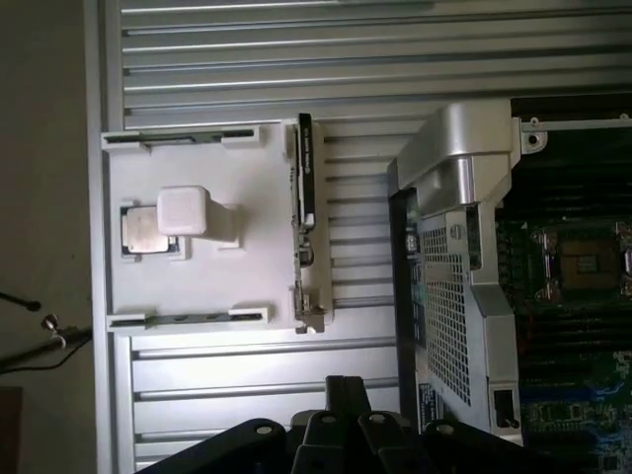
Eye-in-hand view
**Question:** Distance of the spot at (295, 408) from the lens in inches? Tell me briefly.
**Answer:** From the lens, the spot at (295, 408) is about 14.6in away.

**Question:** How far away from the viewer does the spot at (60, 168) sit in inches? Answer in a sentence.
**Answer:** In this image, the depth of the spot at (60, 168) is roughly 50.0in.

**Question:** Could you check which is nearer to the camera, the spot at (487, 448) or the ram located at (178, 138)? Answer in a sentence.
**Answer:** In the comparison between the spot at (487, 448) and the ram located at (178, 138), the closer to the camera is the spot at (487, 448).

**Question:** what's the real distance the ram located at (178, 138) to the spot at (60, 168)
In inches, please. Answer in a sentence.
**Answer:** The 3D distance between the ram located at (178, 138) and the spot at (60, 168) comes to 46.0in.

